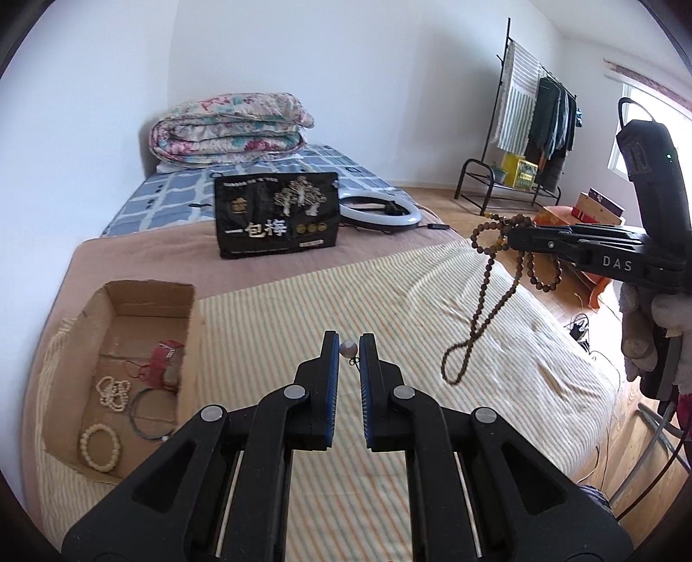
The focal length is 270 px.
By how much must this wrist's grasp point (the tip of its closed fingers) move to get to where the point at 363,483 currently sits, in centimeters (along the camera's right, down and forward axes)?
(1.6, 17.2, 7.1)

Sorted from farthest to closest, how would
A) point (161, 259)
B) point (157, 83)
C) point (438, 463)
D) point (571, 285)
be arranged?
point (571, 285) > point (157, 83) > point (161, 259) > point (438, 463)

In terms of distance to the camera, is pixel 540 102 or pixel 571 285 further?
pixel 540 102

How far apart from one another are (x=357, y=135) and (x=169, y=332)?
1.75 meters

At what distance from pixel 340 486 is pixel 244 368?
0.577ft

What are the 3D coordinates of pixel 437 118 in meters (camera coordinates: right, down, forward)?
(0.722, -1.233, 1.790)

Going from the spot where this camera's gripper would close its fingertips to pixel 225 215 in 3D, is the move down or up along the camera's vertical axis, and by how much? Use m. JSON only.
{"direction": "up", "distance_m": 0.134}

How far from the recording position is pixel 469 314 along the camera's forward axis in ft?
1.38

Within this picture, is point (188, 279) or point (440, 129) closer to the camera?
point (188, 279)

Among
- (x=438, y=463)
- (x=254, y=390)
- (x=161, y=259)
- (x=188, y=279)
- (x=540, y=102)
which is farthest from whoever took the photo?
(x=540, y=102)

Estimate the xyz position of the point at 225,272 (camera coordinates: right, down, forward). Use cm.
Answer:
(-21.2, -0.1, 43.2)

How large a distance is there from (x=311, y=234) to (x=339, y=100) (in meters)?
1.42

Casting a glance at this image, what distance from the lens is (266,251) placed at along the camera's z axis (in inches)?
19.09

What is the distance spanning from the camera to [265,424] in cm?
6.5

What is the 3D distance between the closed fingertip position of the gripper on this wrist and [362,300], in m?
0.29

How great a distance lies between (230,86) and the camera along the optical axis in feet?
3.78

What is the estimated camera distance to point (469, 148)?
6.769 feet

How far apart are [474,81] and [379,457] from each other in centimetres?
254.8

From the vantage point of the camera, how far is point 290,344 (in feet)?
1.09

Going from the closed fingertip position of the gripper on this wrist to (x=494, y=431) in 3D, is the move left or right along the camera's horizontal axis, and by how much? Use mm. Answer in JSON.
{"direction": "right", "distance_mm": 42}

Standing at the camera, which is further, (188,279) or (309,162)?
(309,162)

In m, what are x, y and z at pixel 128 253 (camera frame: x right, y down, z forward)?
(-0.463, -0.040, 0.425)

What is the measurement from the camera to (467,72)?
62.31 inches

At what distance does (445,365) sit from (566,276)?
166.8cm

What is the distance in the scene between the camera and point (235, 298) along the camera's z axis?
0.38m

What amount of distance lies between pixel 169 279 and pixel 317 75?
60.71 inches

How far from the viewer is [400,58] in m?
1.39
